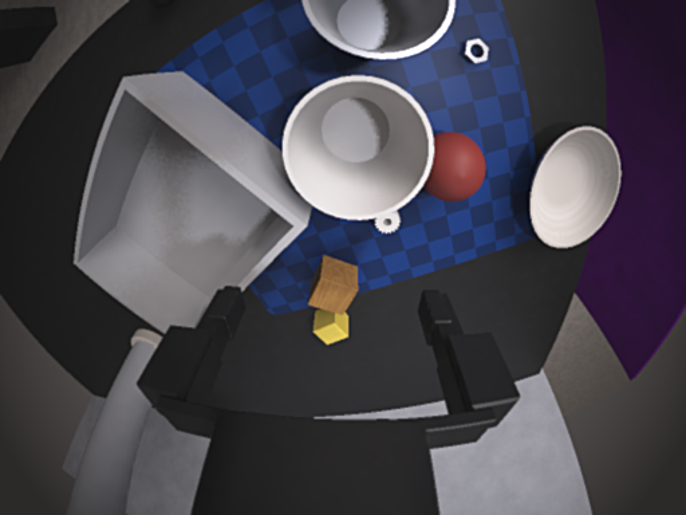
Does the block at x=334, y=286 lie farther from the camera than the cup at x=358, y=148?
Yes.

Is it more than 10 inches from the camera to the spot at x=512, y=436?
Yes.

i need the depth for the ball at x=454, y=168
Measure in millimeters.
About 181 millimeters.

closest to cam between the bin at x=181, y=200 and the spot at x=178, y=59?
The spot at x=178, y=59.

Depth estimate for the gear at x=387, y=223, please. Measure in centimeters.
About 25.1 centimeters.

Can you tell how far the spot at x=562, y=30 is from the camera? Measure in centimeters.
About 14.2 centimeters.

